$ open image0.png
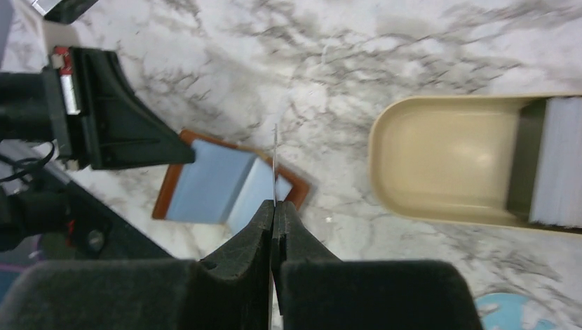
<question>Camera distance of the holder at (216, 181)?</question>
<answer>about 32.0 cm</answer>
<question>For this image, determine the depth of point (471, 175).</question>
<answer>about 26.7 cm</answer>
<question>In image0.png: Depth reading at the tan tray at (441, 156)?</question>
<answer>about 27.6 cm</answer>
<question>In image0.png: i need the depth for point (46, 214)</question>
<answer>about 42.9 cm</answer>
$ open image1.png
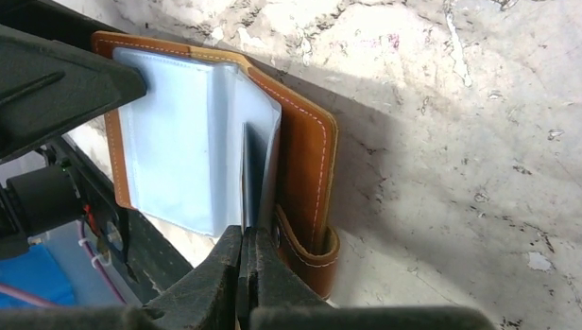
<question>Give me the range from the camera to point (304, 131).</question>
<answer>about 15.0 cm</answer>
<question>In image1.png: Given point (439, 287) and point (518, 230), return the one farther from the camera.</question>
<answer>point (439, 287)</answer>
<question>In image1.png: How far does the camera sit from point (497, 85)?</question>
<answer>about 11.2 cm</answer>
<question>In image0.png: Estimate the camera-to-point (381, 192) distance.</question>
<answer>about 28.1 cm</answer>
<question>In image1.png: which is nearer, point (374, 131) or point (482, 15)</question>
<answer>point (482, 15)</answer>
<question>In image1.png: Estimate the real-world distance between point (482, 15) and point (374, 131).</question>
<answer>about 4.8 cm</answer>
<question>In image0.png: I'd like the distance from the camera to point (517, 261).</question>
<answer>about 25.9 cm</answer>
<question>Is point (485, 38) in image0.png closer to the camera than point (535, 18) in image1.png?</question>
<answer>no</answer>
